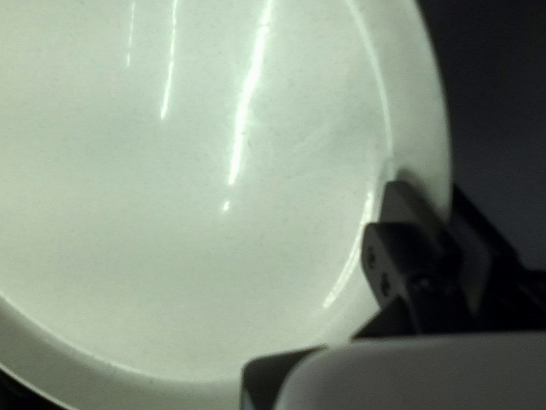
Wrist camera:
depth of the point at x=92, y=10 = 6.8in.
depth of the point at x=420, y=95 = 6.1in.
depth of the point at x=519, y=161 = 14.8in.
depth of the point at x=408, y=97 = 6.3in.
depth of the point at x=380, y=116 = 6.7in.
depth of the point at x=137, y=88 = 7.3in.
